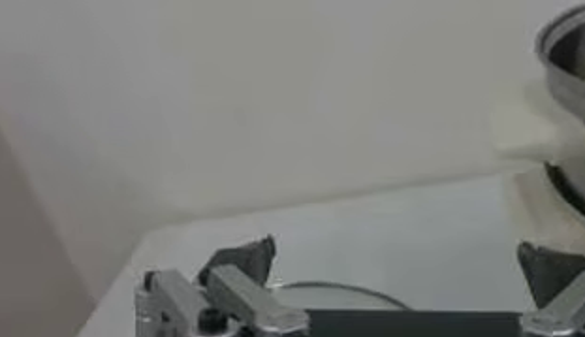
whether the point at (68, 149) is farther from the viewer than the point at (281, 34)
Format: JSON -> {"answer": true}
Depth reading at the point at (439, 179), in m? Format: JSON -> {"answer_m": 0.686}
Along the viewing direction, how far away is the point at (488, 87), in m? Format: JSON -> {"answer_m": 0.633}
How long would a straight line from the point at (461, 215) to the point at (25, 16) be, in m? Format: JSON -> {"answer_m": 0.503}
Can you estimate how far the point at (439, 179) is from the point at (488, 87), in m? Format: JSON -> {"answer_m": 0.119}
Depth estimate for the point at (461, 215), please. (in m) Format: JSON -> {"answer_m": 0.610}
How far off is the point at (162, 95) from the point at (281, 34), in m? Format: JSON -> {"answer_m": 0.151}
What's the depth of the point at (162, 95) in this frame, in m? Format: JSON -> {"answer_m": 0.700}
